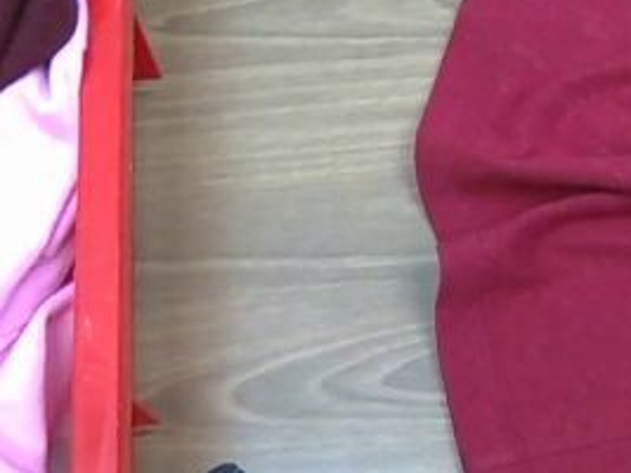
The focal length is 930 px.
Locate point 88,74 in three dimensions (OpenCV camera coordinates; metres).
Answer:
(-0.071, -0.050, 0.326)

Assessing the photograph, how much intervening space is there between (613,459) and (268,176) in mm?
179

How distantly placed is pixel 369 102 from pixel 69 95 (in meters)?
0.13

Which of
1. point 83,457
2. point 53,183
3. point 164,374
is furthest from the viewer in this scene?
point 164,374

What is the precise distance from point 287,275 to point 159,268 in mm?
49

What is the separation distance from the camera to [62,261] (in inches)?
12.81

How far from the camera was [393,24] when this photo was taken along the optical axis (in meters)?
0.42

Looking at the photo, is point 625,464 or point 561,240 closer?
point 625,464

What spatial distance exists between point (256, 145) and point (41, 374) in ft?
0.44

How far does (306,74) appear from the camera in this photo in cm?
41.2

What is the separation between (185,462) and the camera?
1.134 feet

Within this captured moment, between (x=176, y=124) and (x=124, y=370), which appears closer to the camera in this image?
(x=124, y=370)

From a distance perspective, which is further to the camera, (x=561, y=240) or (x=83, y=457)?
(x=561, y=240)

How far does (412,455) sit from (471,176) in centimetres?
11.4

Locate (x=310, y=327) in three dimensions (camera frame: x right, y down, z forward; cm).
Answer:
(-0.1, 3.5, 36.3)

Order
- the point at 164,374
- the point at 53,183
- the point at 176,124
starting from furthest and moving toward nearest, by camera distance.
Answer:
1. the point at 176,124
2. the point at 164,374
3. the point at 53,183

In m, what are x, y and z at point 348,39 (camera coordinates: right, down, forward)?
(0.016, -0.084, 0.418)

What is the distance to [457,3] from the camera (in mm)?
421

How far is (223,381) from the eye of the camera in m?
0.36

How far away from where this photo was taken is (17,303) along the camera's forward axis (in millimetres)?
320

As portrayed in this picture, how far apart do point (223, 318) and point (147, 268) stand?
0.04m

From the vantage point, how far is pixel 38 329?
0.32 m

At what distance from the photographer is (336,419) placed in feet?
1.14
